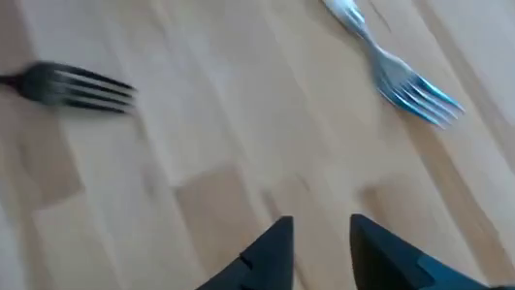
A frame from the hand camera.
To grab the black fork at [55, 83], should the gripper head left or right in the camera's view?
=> Left
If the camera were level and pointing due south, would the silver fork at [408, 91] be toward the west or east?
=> West
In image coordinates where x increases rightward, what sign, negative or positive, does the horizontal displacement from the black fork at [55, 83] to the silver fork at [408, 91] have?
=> Positive
